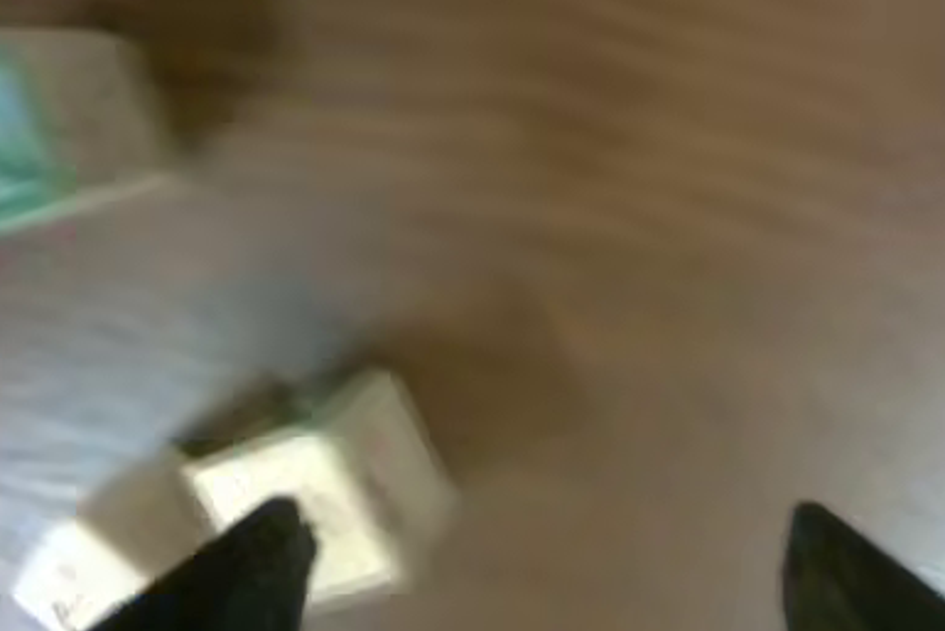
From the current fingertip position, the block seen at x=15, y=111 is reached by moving 8.7 centimeters left, 3.7 centimeters up and 5.7 centimeters forward.
